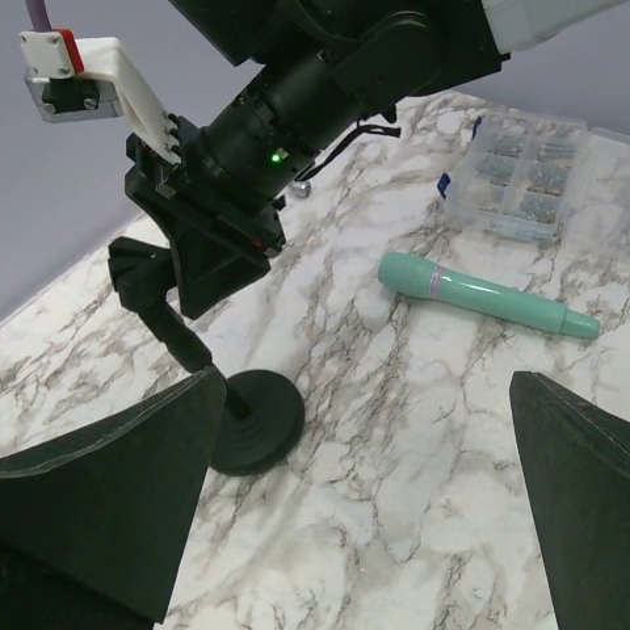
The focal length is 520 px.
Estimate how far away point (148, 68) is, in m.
0.64
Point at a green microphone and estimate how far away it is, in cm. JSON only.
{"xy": [407, 274], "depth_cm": 54.9}
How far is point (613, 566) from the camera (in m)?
0.08
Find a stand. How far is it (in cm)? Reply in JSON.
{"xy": [261, 427], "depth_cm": 48.1}
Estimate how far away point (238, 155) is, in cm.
29.3
